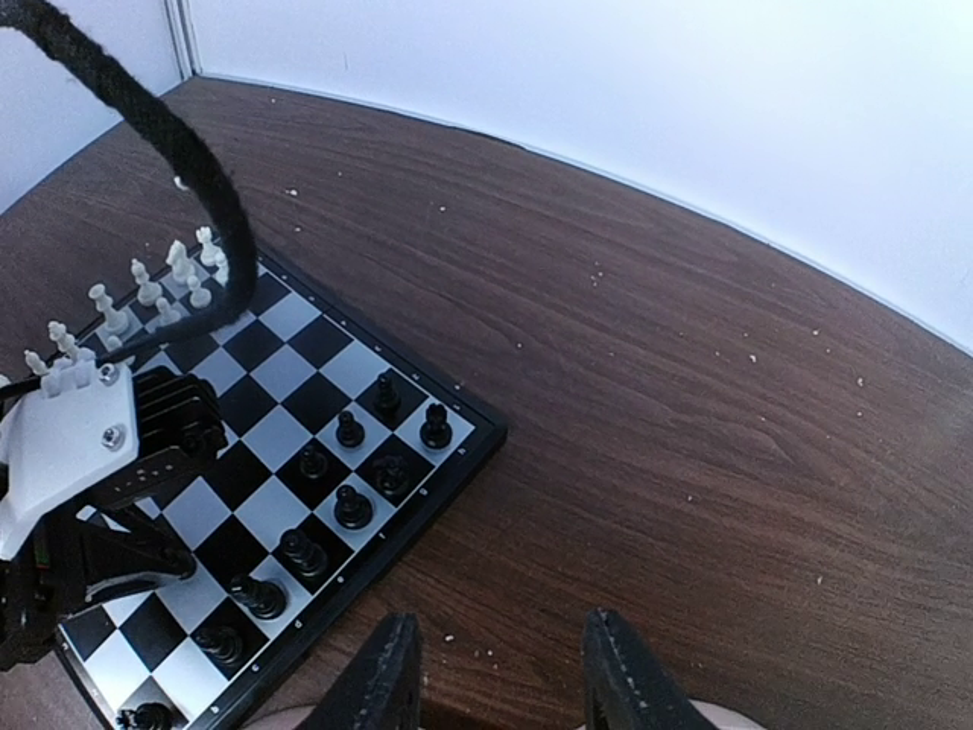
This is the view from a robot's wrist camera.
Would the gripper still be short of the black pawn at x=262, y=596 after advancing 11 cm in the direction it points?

no

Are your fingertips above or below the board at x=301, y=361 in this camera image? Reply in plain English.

The fingertips appear below the board at x=301, y=361 in the camera image.

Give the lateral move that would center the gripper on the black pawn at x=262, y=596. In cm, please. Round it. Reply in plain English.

To line the gripper up with the black pawn at x=262, y=596, it needs to move 11 cm left.

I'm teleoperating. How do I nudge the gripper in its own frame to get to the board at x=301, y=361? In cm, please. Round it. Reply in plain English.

In the gripper's own frame, the offset from the fingertips to the board at x=301, y=361 is 12 cm left, 3 cm down and 21 cm forward.

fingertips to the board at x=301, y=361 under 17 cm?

no

